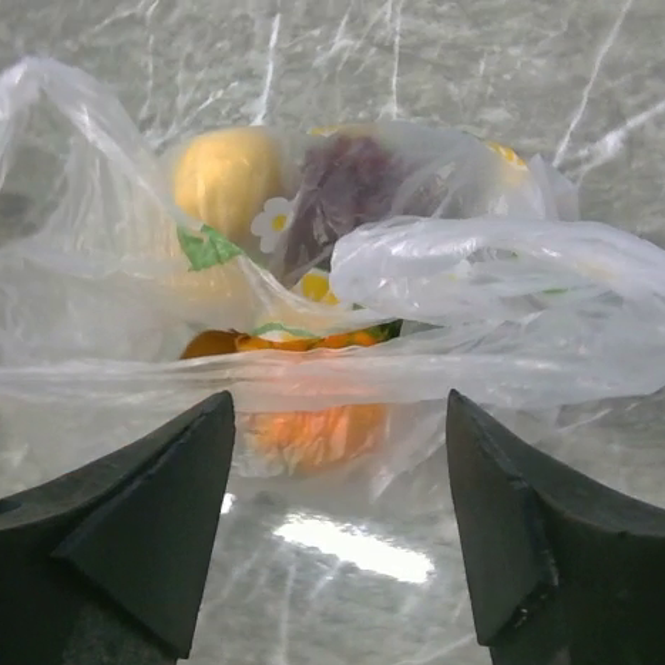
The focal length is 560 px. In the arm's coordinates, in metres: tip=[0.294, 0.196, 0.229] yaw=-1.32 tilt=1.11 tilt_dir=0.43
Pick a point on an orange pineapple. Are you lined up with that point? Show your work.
Orange pineapple: at (319, 429)
Going straight down, the gripper lands at: (473, 434)
Offset right in the image ≈ -0.059 m
Offset up in the image ≈ 0.000 m
Image right, in the arm's axes = (cos(yaw), sin(yaw)) = (cos(-1.32), sin(-1.32)) = (0.248, -0.969)
Image up, in the arm's axes = (-sin(yaw), cos(yaw)) = (0.969, 0.248)
Move = offset right × image right + offset up × image up = -0.059 × (0.248, -0.969) + 0.000 × (0.969, 0.248) = (-0.015, 0.057) m
Goal = tip + move = (0.294, 0.196) + (-0.015, 0.057) = (0.279, 0.253) m
Distance to move = √((-0.015)² + 0.057²) = 0.059 m
Lined up (within 0.02 m)? 0.059 ≥ 0.02, so no
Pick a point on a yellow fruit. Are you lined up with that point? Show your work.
Yellow fruit: at (225, 171)
Going straight down, the gripper lands at: (473, 434)
Offset right in the image ≈ -0.139 m
Offset up in the image ≈ 0.166 m
Image right, in the arm's axes = (cos(yaw), sin(yaw)) = (cos(-1.32), sin(-1.32)) = (0.248, -0.969)
Image up, in the arm's axes = (-sin(yaw), cos(yaw)) = (0.969, 0.248)
Move = offset right × image right + offset up × image up = -0.139 × (0.248, -0.969) + 0.166 × (0.969, 0.248) = (0.126, 0.176) m
Goal = tip + move = (0.294, 0.196) + (0.126, 0.176) = (0.420, 0.372) m
Distance to move = √(0.126² + 0.176²) = 0.216 m
Lined up (within 0.02 m)? 0.216 ≥ 0.02, so no
